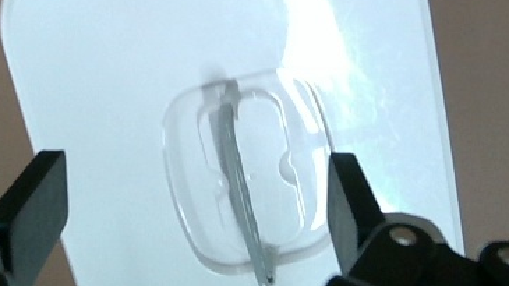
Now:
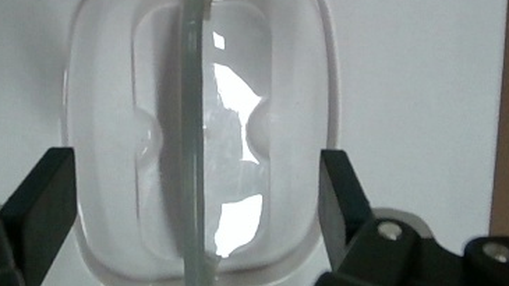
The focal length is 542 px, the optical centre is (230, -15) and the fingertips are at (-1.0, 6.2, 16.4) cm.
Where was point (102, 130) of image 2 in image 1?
[192, 183]
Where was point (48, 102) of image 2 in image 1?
[158, 171]
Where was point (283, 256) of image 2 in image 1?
[320, 238]
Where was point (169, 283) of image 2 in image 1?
[248, 265]
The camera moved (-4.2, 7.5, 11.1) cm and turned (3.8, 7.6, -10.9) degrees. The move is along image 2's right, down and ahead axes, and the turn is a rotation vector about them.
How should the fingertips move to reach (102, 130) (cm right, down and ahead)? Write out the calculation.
Same point in image 1: (192, 183)
Lens distortion: small
Without the rotation = (192, 183) rotated by (-3.8, -7.6, 10.9) degrees = (74, 211)
Disparity in y = 211 - 130 = 81 px
Pixels from centre = 211 - (-15) = 226 px
Depth = (focal length * move down - pixels from centre * move ahead) / disparity = (542 * 7.5 - 226 * 11.1) / 81 = (4065 - 2508.6) / 81 = 1556.4 / 81 = 19.2 cm
Right of the camera = (x - centre x) * depth / focal length = (102 - 230) * 19.2 / 542 = -4.5 cm
Down from the camera = (y - centre y) * depth / focal length = (130 - (-15)) * 19.2 / 542 = 5.1 cm
Offset = (right, down, depth) - fingertips = (-4.5, 5.1, 19.2) - (-1.0, 6.2, 16.4) = (-3.5, -1.1, 2.8) cm
Would closing now pinch that exact spot? no
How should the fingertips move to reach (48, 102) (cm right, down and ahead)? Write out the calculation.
Same point in image 1: (158, 171)
Lens distortion: small
Without the rotation = (158, 171) rotated by (-3.8, -7.6, 10.9) degrees = (41, 194)
Disparity in y = 194 - 102 = 92 px
Pixels from centre = 194 - (-15) = 209 px
Depth = (focal length * move down - pixels from centre * move ahead) / disparity = (542 * 7.5 - 209 * 11.1) / 92 = (4065 - 2319.9) / 92 = 1745.1 / 92 = 19.0 cm
Right of the camera = (x - centre x) * depth / focal length = (48 - 230) * 19.0 / 542 = -6.4 cm
Down from the camera = (y - centre y) * depth / focal length = (102 - (-15)) * 19.0 / 542 = 4.1 cm
Offset = (right, down, depth) - fingertips = (-6.4, 4.1, 19.0) - (-1.0, 6.2, 16.4) = (-5.4, -2.1, 2.6) cm
Would closing now pinch that exact spot? no
